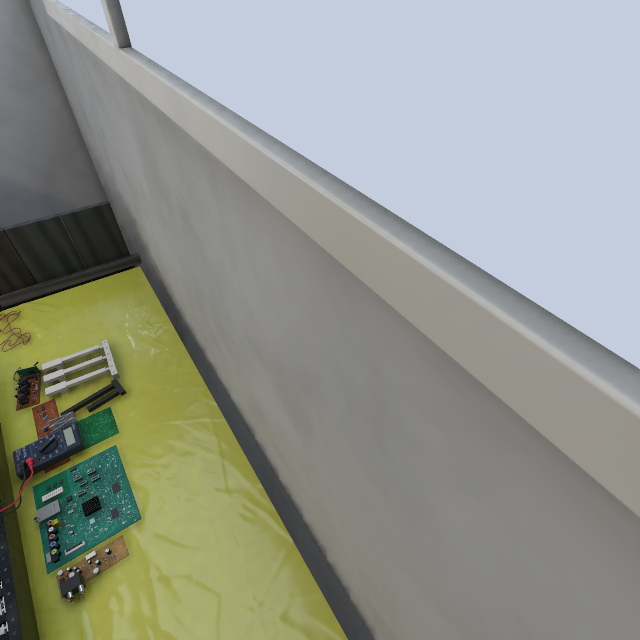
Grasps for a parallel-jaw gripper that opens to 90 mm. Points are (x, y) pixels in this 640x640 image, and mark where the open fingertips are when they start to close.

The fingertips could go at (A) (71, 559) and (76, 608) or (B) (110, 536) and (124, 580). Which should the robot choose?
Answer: A

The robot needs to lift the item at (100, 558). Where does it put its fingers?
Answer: [[73, 556], [82, 606]]

